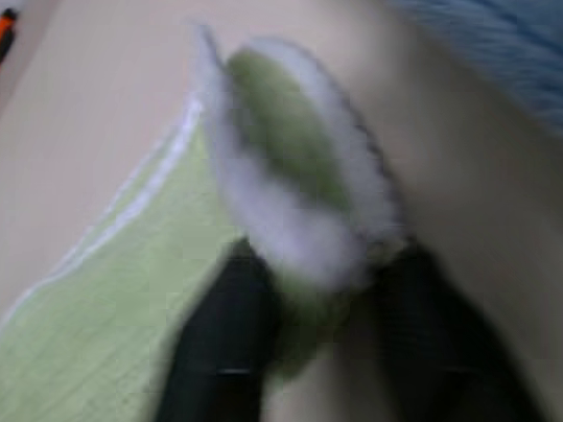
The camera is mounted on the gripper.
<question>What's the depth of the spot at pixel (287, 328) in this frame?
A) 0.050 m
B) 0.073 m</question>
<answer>B)</answer>
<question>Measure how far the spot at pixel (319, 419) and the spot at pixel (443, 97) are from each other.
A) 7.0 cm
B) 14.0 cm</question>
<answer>A)</answer>
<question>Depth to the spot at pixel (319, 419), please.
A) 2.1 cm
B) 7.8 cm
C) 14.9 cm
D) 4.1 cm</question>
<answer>B)</answer>
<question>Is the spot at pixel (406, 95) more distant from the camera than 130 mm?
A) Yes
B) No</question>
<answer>B)</answer>
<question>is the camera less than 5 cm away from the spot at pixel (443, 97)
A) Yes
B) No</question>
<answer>B)</answer>
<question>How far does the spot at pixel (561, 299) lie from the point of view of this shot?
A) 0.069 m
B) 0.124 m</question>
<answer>A)</answer>
